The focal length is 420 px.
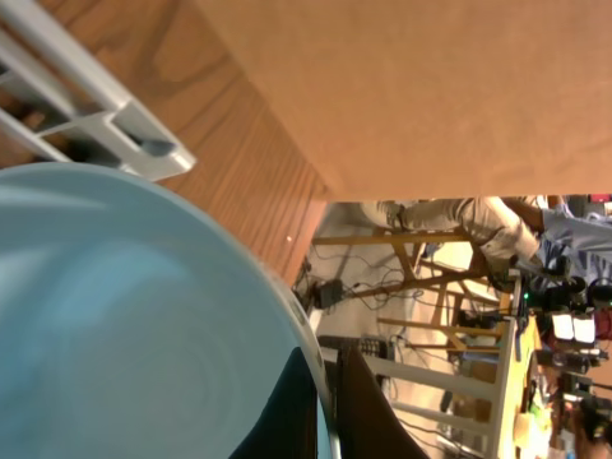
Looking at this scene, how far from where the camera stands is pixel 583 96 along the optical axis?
11.07 inches

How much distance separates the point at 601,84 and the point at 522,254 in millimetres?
1281

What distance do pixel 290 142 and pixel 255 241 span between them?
0.379ft

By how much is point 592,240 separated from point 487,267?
374mm

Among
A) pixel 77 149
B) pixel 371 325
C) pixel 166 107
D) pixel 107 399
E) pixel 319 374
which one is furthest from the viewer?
pixel 371 325

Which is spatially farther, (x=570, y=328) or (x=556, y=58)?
(x=570, y=328)

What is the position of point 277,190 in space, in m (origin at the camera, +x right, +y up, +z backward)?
(-0.029, 0.040, -0.427)

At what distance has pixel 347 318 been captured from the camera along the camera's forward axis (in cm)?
219.6

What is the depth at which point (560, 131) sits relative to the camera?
313mm

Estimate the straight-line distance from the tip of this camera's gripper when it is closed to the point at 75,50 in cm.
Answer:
16.4

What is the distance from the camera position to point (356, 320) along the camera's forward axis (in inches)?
89.23

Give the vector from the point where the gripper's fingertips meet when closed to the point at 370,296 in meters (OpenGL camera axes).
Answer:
(0.367, -0.349, -2.266)

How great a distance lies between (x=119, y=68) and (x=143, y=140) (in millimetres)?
109

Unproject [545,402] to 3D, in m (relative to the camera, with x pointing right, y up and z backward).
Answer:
(1.022, -0.739, -1.708)

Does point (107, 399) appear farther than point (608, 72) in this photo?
No

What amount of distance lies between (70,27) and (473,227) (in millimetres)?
1356

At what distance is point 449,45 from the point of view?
28.6cm

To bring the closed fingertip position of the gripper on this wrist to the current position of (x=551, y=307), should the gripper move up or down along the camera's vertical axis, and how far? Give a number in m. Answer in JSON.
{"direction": "down", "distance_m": 0.223}

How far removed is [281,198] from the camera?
0.434 m

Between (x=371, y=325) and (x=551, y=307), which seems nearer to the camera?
(x=551, y=307)

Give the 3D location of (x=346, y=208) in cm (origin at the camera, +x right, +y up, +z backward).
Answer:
(20.2, 10.4, -205.5)

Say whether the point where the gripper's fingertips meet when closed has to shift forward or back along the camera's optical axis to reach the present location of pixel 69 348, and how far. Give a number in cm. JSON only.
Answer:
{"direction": "forward", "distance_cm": 3.7}

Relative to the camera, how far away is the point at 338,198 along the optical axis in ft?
1.689

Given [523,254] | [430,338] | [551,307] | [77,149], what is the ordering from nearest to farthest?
[77,149] < [551,307] < [523,254] < [430,338]

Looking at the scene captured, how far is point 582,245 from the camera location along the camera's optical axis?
1.391 m

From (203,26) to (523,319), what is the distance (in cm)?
140.5

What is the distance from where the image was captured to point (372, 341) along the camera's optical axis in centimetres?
234.2
